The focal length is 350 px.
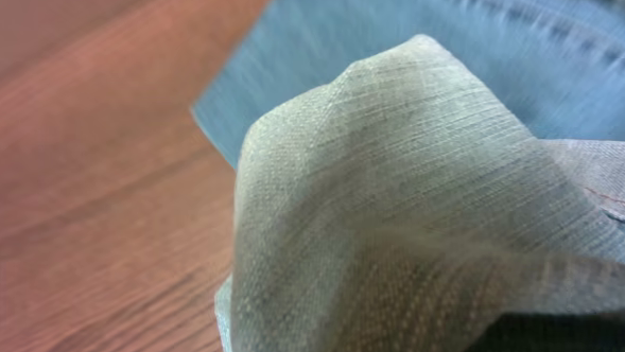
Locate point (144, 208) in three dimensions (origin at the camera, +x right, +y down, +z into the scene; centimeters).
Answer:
(-13.5, 2.6, 27.3)

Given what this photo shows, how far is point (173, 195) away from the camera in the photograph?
272 millimetres

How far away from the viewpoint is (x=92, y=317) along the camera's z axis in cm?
25.9

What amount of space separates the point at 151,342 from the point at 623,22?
0.350 m

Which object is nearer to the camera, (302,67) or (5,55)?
(302,67)

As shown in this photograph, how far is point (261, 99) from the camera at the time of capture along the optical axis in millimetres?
233

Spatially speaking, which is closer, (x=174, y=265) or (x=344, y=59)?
(x=344, y=59)

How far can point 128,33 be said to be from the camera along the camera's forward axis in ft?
1.032

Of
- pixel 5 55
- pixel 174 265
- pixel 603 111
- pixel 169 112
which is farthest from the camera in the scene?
pixel 5 55

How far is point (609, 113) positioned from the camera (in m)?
0.180

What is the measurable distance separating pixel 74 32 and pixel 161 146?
154 mm

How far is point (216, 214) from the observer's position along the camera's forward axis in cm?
26.3

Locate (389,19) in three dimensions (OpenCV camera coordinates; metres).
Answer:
(0.048, -0.097, 0.215)

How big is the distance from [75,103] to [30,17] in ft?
0.311

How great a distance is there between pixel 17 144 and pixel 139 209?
14.4 cm

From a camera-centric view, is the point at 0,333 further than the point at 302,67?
Yes

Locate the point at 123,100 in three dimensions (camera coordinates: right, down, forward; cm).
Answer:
(-16.6, -6.7, 29.9)

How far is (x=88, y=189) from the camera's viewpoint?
0.934 feet

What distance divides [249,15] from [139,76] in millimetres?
112

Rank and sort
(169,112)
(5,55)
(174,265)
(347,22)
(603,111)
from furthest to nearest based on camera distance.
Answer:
(5,55)
(169,112)
(174,265)
(347,22)
(603,111)

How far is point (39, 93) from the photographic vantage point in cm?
31.5

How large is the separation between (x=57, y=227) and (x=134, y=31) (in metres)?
0.186

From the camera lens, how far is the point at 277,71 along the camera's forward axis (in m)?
0.234
